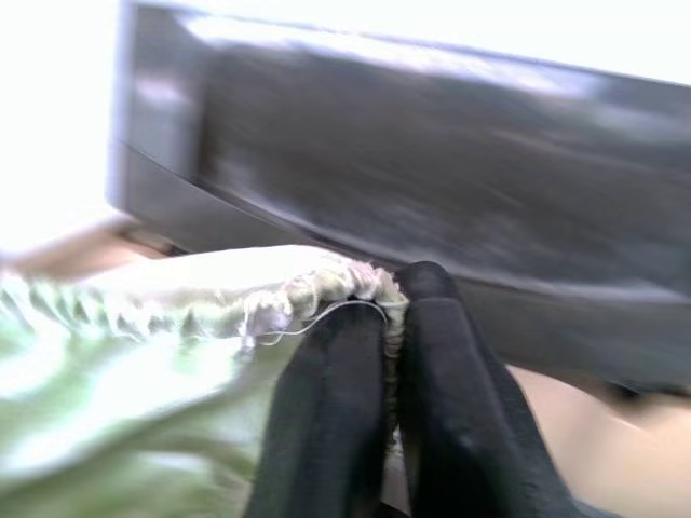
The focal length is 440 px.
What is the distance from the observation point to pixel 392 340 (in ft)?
0.247

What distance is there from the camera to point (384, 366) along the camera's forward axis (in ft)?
0.219

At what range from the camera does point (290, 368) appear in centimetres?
6.4

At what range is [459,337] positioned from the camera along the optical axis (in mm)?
66

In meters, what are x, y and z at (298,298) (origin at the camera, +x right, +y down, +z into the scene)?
(-0.008, 0.008, 0.076)

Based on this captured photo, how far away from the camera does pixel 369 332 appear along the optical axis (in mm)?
69

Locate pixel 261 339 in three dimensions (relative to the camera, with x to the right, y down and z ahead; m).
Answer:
(-0.015, 0.015, 0.075)

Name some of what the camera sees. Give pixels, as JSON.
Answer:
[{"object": "pale green checked cloth", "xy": [163, 336]}]

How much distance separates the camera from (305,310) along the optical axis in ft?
0.252

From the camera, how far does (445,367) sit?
0.062 metres

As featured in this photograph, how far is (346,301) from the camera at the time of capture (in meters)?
0.074
